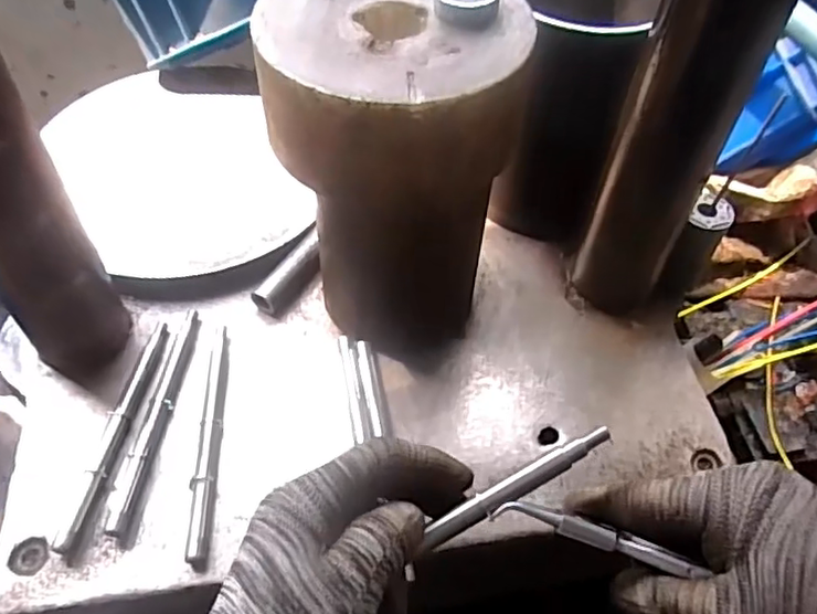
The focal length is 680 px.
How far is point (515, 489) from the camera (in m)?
0.311
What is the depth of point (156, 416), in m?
0.439
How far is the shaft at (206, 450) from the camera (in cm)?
44.0
